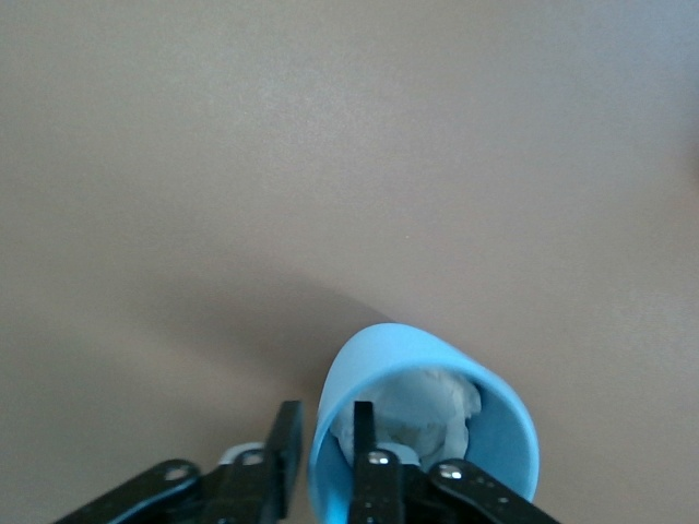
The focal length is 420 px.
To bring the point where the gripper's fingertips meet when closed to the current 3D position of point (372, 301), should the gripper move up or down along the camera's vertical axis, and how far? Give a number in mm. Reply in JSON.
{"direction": "up", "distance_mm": 42}

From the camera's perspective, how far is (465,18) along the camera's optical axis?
227 mm

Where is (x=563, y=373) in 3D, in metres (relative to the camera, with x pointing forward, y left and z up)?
(0.252, -0.126, -0.064)

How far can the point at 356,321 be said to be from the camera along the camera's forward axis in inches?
9.53

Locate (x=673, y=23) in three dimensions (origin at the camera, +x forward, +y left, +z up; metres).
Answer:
(0.233, -0.177, 0.135)

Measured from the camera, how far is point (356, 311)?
0.792ft

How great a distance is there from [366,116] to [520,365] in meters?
0.17

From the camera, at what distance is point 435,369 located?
0.20m

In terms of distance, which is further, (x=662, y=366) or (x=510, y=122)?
(x=662, y=366)

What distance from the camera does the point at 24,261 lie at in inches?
8.96

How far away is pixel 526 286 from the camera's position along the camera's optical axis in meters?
0.24

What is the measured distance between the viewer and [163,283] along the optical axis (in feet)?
0.77

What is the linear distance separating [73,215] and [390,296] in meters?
0.18

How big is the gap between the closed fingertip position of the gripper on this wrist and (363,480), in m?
0.06

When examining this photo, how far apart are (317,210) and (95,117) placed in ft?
0.41

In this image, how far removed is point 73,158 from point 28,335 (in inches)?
3.97

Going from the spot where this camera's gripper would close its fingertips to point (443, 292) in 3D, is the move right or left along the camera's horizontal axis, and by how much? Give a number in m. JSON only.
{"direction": "right", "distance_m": 0.062}

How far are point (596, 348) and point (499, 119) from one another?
0.483 feet

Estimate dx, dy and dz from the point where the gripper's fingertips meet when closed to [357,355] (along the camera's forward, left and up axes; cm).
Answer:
(3.2, -1.3, 2.1)

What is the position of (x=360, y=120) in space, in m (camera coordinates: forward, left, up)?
(0.230, -0.004, 0.079)

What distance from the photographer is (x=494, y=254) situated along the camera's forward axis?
9.53 inches

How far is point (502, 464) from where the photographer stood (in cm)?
17.6

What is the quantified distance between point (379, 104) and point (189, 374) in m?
0.18

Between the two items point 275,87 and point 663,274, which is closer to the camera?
point 275,87
